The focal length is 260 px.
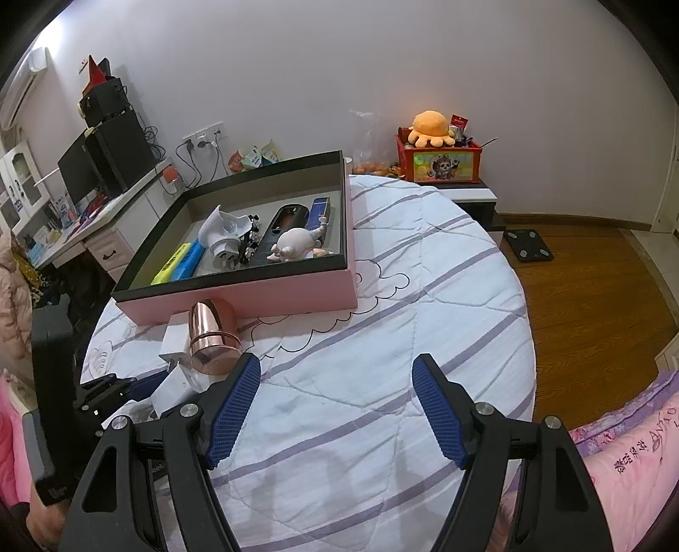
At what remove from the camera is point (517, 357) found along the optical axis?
160 millimetres

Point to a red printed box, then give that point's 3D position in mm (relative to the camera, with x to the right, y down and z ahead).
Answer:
[439,160], at (400, -500, 860)

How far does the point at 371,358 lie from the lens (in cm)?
18.9

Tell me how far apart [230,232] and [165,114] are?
1244 millimetres

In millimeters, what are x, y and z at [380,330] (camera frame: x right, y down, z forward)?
(35, 31, 203)

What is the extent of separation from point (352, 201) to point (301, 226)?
84mm

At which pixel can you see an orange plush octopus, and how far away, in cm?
(430,126), 79.9 cm

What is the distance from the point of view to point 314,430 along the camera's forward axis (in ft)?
0.52

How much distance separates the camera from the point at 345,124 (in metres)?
0.98

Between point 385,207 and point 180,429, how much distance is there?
309 millimetres

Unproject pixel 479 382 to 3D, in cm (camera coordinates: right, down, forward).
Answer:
(10.1, 6.4, 15.6)

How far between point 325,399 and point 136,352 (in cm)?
23.2

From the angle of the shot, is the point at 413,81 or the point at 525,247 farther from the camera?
the point at 525,247

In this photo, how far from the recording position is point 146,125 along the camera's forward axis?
2.945 feet

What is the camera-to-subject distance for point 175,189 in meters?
1.02

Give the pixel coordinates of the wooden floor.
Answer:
(593,297)

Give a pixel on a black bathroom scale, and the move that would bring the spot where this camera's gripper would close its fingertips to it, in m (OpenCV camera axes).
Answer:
[527,245], offset (1.055, -0.288, 1.010)

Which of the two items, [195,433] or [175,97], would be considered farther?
[175,97]

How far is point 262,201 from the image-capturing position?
0.38 m

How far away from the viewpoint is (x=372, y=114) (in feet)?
2.69

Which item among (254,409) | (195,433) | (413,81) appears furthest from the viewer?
(413,81)
